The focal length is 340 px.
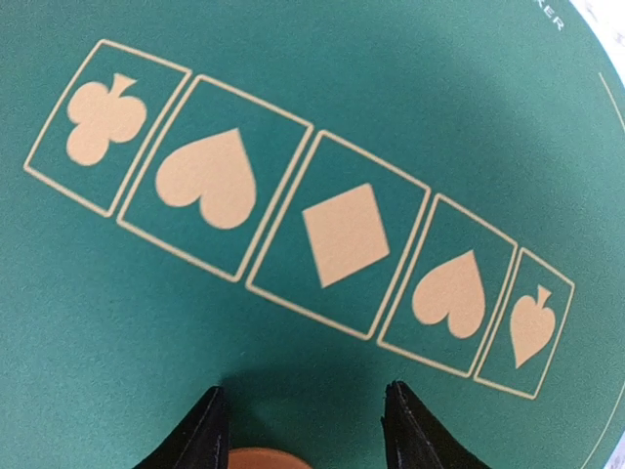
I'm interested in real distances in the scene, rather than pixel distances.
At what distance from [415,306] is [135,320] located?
0.090 m

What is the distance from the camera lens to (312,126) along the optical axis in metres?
0.105

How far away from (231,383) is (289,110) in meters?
0.088

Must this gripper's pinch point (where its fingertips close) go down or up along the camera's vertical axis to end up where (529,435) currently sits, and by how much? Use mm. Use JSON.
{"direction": "down", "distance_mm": 42}

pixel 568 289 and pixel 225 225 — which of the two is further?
pixel 568 289

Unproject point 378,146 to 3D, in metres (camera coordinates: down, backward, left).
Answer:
(-0.029, -0.109, -0.025)

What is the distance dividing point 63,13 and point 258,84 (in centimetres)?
9.5

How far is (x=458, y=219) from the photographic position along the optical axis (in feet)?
0.365

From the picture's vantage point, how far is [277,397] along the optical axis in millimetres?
97

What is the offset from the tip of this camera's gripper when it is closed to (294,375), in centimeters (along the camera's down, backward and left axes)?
(-0.7, -0.5, 0.4)

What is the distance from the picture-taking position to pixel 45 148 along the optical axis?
90mm

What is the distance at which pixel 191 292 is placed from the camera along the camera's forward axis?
9.6 cm

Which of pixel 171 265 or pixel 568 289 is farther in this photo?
pixel 568 289

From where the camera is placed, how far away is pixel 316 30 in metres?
0.109

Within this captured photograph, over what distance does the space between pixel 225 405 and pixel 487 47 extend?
6.95 inches

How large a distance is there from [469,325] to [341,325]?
0.049 m

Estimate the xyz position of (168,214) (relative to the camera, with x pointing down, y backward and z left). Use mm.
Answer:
(-5, -96, 41)

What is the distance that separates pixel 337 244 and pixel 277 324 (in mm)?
30

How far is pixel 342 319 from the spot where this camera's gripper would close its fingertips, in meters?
0.028

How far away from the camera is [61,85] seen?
0.304ft

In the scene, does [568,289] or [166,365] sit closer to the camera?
[166,365]

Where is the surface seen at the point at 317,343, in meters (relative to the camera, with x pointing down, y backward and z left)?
(0.034, -0.100, -0.004)

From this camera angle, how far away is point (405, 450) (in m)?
0.074

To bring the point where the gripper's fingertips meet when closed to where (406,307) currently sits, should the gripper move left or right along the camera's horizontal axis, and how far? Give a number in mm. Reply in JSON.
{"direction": "right", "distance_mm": 32}

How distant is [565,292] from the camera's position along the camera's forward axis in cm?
11.9
